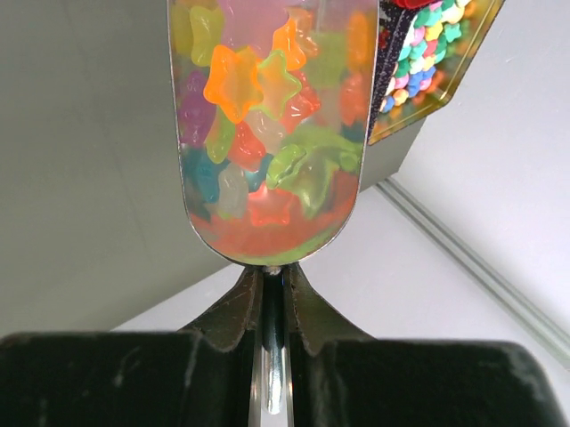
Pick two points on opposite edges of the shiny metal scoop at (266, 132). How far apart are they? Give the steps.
True size ≈ 6.1 cm
Opposite edges: (178, 132), (364, 132)
Size in the image = 364 − 178 = 186 px
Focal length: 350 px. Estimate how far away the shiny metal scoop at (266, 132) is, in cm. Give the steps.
Depth = focal length × true size / size in the image = 350 × 6.1 / 186 = 11.5 cm
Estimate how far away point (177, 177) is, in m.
0.35
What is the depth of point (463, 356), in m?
0.03
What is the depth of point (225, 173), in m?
0.11
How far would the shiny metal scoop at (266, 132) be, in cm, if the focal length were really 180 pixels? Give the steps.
Depth = focal length × true size / size in the image = 180 × 6.1 / 186 = 5.9 cm
